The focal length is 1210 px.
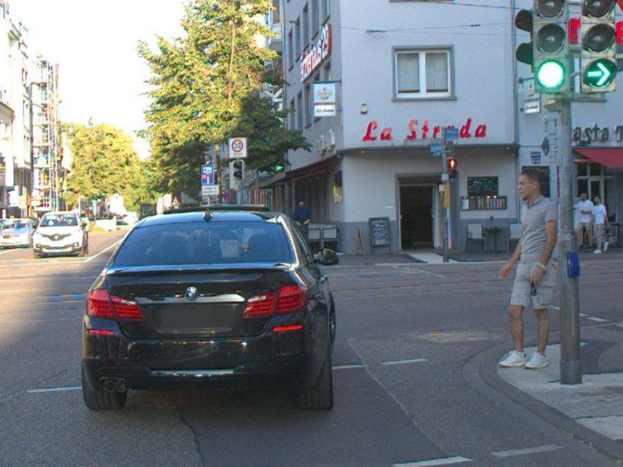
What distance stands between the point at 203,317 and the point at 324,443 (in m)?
1.13

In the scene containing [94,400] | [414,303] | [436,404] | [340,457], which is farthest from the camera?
[414,303]

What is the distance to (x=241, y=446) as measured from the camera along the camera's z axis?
7705mm

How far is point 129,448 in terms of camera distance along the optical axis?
7585 millimetres

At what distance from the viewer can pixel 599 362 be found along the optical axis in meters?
11.2

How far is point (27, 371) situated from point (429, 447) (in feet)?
15.8

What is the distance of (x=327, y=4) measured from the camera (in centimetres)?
4359

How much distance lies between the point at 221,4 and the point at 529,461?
35.6m

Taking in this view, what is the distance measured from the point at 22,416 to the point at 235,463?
212cm

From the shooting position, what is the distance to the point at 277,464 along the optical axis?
7.17 metres

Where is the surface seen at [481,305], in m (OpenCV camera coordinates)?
(2.37, 0.96, 17.33)

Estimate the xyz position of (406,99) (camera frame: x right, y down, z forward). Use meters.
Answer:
(3.05, -4.15, 39.42)

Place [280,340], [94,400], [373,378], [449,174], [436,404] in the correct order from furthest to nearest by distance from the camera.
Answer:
[449,174], [373,378], [436,404], [94,400], [280,340]

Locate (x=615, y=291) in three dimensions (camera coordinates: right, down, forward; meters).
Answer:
(4.74, 0.86, 19.50)

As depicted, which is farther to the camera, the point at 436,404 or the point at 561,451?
the point at 436,404

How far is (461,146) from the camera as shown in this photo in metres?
39.6

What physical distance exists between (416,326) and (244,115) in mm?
27698

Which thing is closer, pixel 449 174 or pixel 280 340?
pixel 280 340

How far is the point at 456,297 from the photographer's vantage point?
61.6ft

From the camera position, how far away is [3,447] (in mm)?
7705

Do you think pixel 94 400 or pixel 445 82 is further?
pixel 445 82

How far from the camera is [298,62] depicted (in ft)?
174

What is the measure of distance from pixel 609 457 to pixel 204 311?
8.85ft
